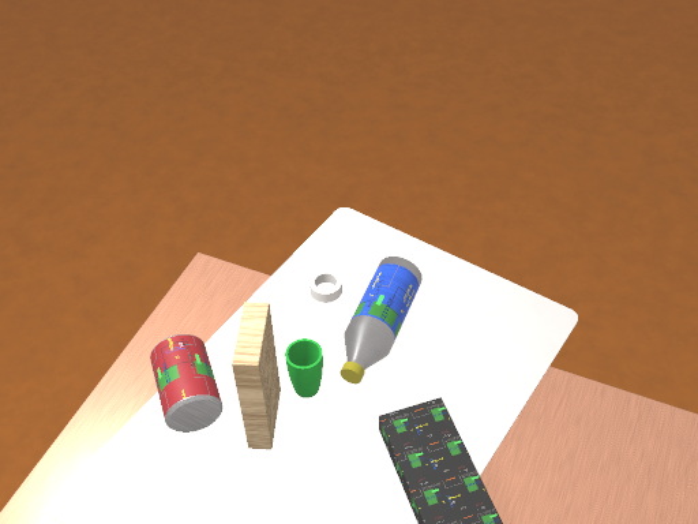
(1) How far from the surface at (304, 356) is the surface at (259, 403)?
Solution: 14 centimetres
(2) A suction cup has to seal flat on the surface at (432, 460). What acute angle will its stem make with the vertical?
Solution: 0 deg
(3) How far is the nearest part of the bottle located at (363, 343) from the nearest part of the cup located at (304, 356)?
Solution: 2 centimetres
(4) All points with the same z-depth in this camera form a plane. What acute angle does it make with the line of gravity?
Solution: 47 deg
